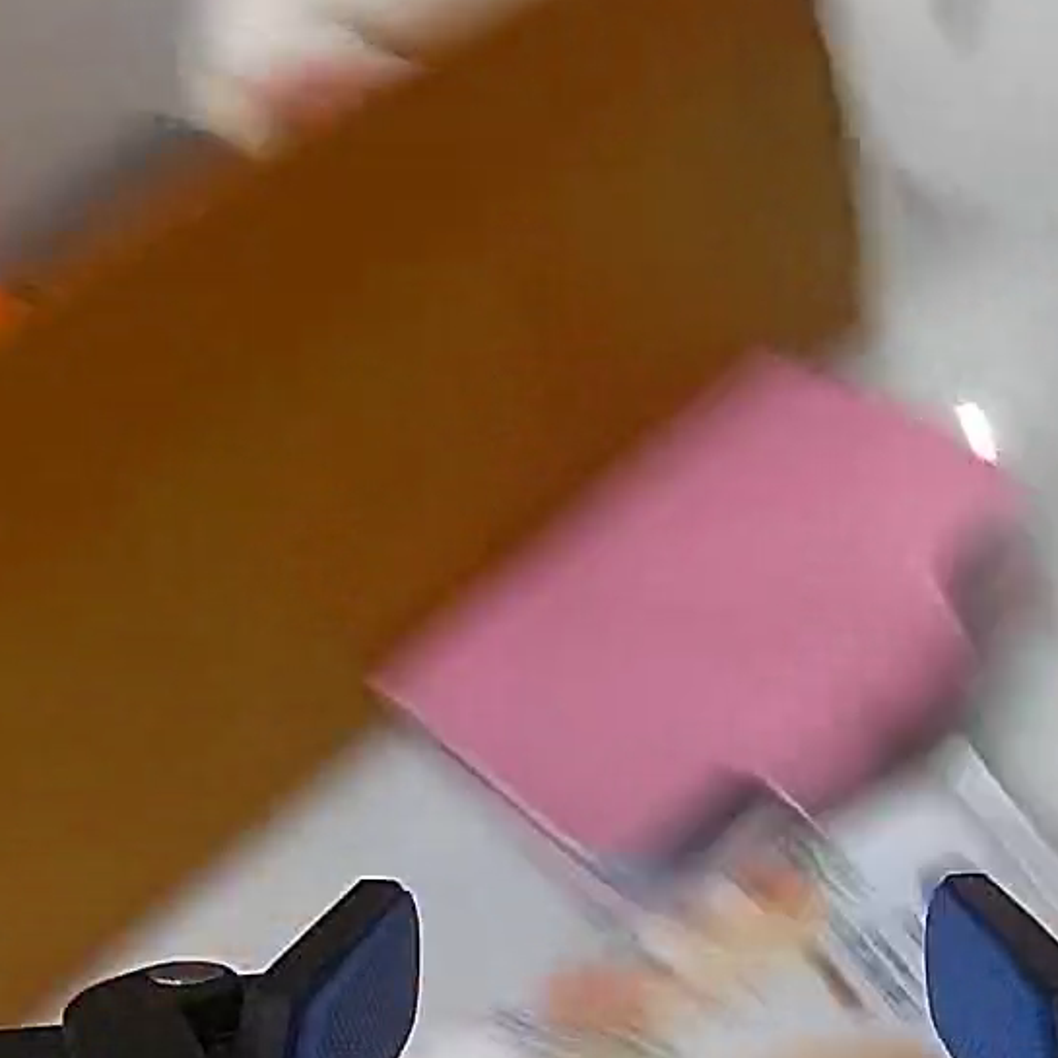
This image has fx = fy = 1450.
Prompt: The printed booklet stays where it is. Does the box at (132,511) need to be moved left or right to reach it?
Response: Right.

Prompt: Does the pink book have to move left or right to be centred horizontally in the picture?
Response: Left.

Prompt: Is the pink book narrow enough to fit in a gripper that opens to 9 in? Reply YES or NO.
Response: YES.

